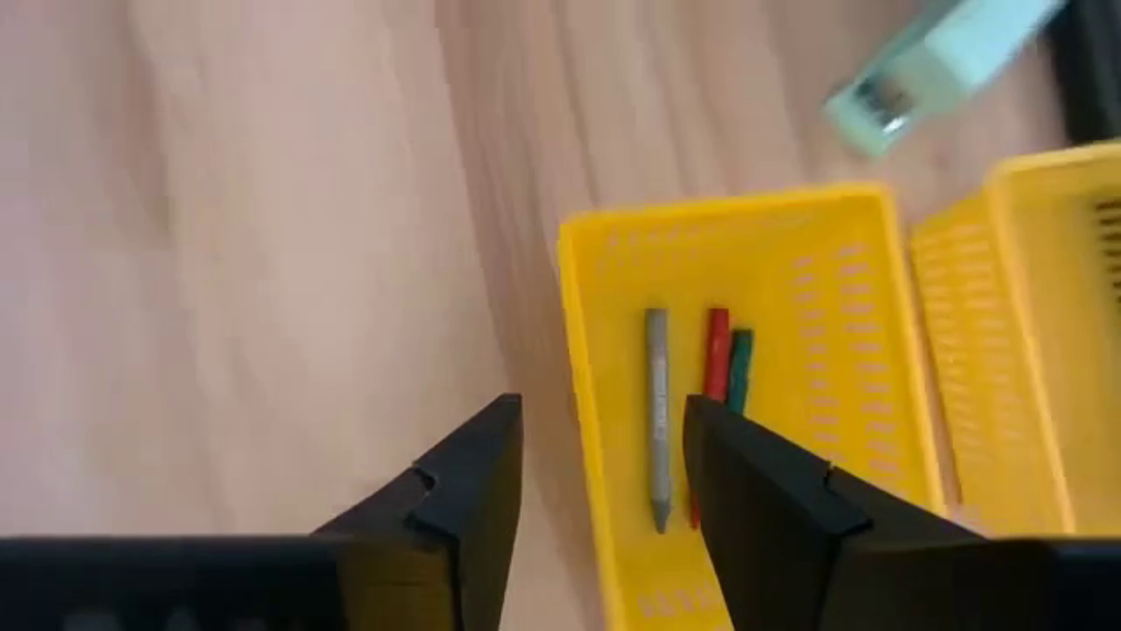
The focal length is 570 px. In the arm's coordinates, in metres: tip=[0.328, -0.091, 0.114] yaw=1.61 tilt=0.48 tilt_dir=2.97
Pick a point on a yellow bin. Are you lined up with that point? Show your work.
Yellow bin: at (789, 256)
Spot straight below the gripper: (553, 399)
Gap right in the image ~ 0.090 m
Gap up in the image ~ 0.057 m
Image right, in the arm's axes = (cos(yaw), sin(yaw)) = (cos(1.61), sin(1.61)) = (-0.039, 0.999)
Image up, in the arm's axes = (-sin(yaw), cos(yaw)) = (-0.999, -0.039)
Move = gap right * image right + gap up * image up = 0.090 * (-0.039, 0.999) + 0.057 * (-0.999, -0.039) = (-0.060, 0.088) m
New position = tip + move = (0.328, -0.091) + (-0.060, 0.088) = (0.268, -0.003) m
Distance to move = sqrt((-0.060)**2 + 0.088**2) = 0.107 m
Lined up (within 0.02 m)? 0.107 >= 0.02, so no
